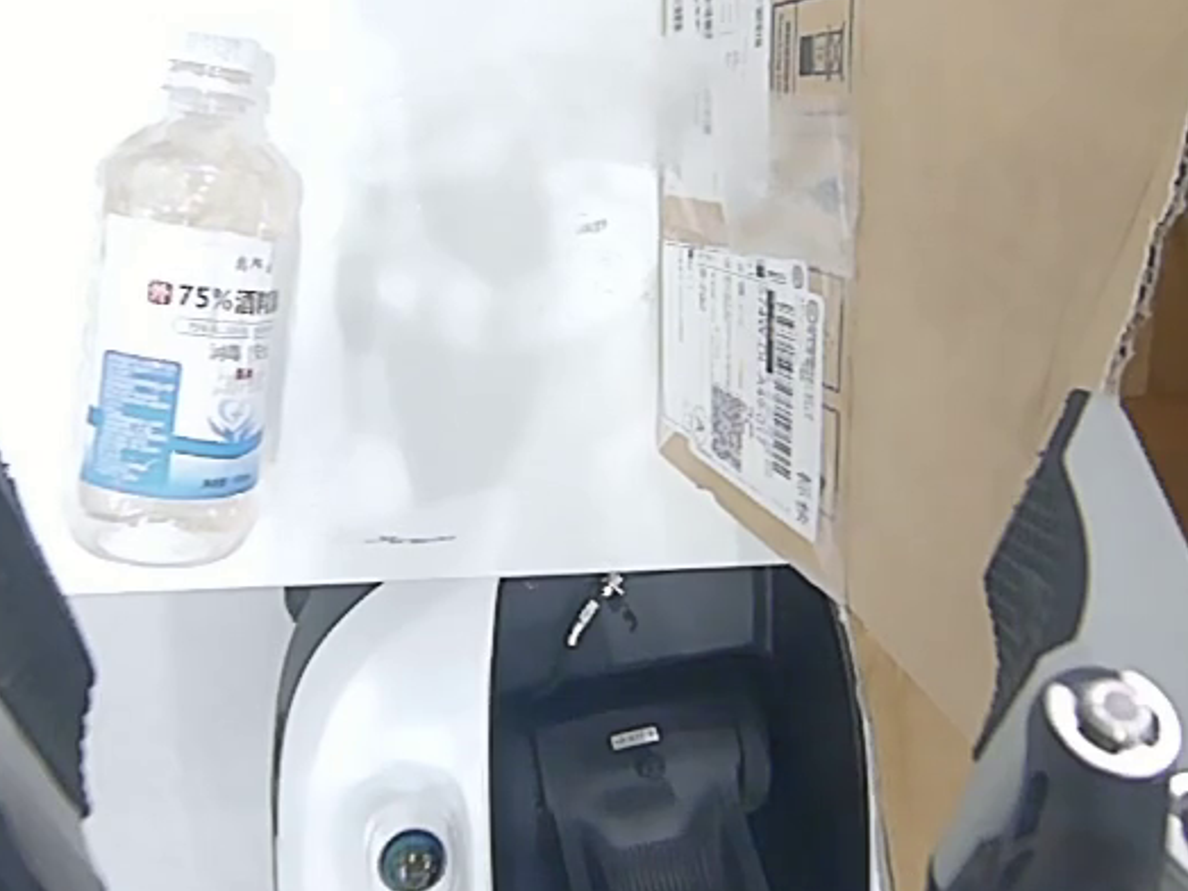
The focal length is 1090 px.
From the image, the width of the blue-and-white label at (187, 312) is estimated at 5.9 cm.
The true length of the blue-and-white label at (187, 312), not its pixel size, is 8.9 cm.
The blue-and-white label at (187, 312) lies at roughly 35.3 cm from the camera.
